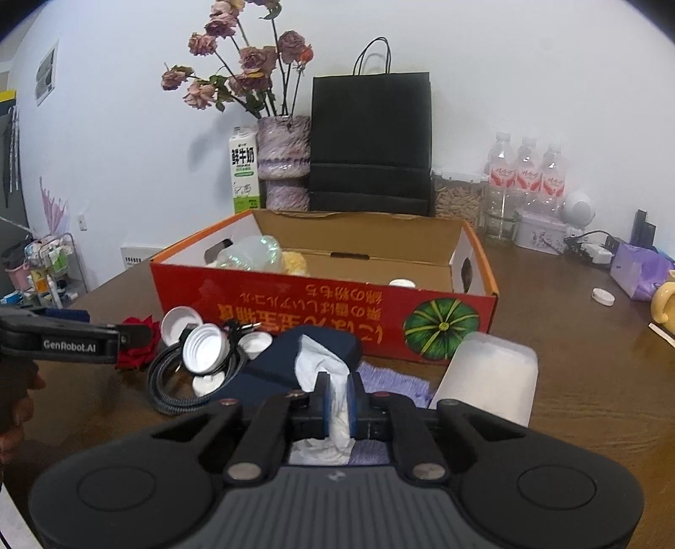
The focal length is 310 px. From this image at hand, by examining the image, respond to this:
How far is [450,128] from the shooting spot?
0.586 m

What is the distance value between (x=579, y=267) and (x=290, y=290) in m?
0.528

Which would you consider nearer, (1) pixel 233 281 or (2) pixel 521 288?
(1) pixel 233 281

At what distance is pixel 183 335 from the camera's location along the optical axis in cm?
25.6

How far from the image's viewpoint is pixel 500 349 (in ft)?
0.654

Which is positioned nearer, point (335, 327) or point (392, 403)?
point (392, 403)

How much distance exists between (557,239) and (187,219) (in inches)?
41.27

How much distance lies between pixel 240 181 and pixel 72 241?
136.3 centimetres

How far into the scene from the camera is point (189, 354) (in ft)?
0.777

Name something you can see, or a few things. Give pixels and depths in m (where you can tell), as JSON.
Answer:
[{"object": "crumpled white tissue", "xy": [321, 363]}, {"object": "red cardboard box", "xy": [321, 313], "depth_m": 0.252}, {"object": "dark blue pouch", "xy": [287, 363]}, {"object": "frosted plastic container", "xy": [490, 376], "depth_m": 0.182}, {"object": "purple cloth", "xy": [392, 380], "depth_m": 0.217}, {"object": "loose lid", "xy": [603, 297], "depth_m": 0.338}]

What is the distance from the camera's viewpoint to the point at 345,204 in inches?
25.12

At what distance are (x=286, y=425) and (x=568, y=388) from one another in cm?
25.4

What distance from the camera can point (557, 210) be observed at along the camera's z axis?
537 mm

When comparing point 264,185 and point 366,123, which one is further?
point 264,185

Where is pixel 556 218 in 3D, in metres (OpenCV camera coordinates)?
(0.467, -0.185, 0.536)

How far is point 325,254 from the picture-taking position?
47.1 cm

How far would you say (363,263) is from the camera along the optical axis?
1.458 ft

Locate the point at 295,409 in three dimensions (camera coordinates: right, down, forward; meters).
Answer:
(-0.014, 0.033, 0.095)
